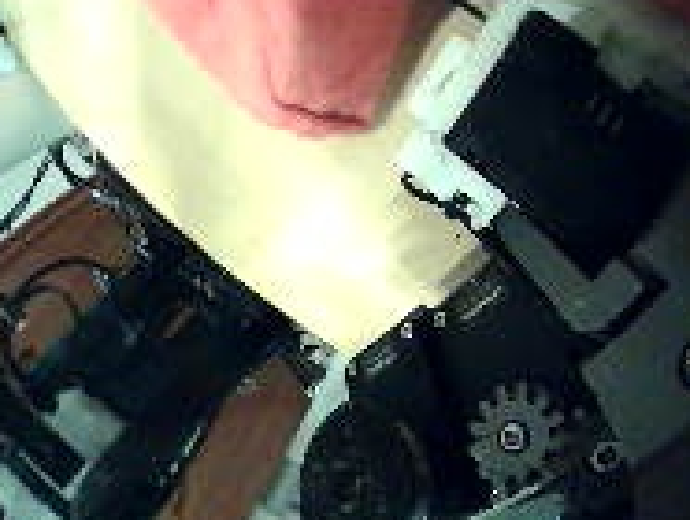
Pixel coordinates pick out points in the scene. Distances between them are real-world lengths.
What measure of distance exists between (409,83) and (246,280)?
0.506 feet

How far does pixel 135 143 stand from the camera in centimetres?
12.4

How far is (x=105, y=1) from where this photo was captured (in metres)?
0.06

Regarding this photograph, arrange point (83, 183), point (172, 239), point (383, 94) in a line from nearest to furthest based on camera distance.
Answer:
1. point (383, 94)
2. point (172, 239)
3. point (83, 183)

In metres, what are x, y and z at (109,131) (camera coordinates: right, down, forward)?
(-0.151, -0.072, 0.127)

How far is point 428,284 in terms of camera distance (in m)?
0.12

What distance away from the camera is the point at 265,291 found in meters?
0.18

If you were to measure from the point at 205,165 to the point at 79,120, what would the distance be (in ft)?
0.48

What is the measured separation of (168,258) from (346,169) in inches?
9.57

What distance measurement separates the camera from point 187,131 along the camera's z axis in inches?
4.01

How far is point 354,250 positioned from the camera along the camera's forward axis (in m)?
0.12

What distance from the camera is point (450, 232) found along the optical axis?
93 millimetres

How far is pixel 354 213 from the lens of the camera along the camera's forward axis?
0.10 metres

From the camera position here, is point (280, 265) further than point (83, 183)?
No

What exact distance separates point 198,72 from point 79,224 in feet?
5.21

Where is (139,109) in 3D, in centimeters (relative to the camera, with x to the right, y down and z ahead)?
(-10.4, -7.0, 10.3)

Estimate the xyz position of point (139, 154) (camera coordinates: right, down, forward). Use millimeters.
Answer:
(-122, -56, 129)

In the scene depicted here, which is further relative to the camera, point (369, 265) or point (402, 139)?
point (369, 265)

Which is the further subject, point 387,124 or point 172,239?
point 172,239

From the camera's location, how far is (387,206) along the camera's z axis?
9.4cm

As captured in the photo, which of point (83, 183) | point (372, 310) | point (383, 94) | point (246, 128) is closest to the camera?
point (383, 94)

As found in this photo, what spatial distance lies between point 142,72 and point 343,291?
143 millimetres

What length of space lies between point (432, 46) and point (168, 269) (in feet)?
0.96
